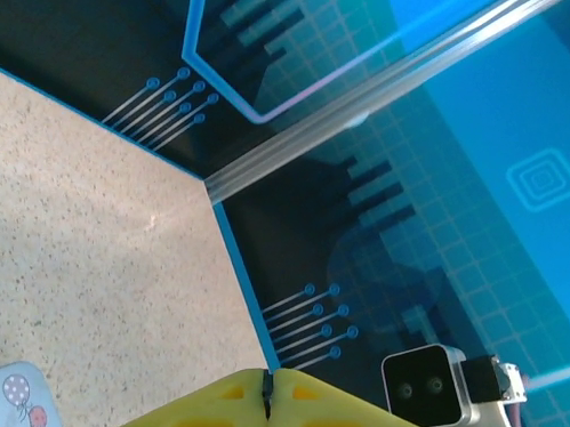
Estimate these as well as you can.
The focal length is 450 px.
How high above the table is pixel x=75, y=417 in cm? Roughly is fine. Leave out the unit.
0
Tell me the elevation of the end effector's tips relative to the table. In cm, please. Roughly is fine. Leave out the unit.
26
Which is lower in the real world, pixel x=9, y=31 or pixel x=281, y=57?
pixel x=9, y=31
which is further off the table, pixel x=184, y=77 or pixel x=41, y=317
pixel x=184, y=77
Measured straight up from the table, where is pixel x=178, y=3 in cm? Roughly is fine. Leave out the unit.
18
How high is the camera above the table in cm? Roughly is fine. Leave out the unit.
30
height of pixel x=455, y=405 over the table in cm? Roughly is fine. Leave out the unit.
27
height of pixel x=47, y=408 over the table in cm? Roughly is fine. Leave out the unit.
7
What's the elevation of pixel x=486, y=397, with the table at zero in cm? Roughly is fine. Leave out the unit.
29
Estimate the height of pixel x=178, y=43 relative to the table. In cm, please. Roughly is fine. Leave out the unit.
15
